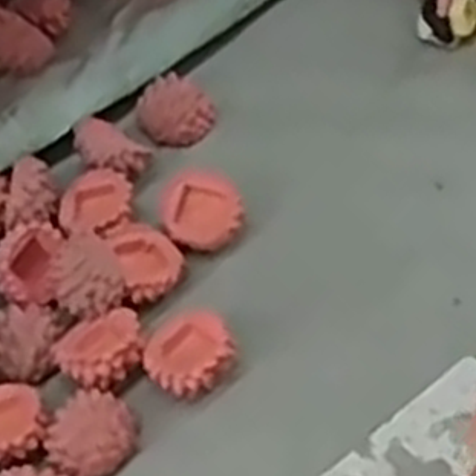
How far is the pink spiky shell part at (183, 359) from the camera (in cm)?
27.3
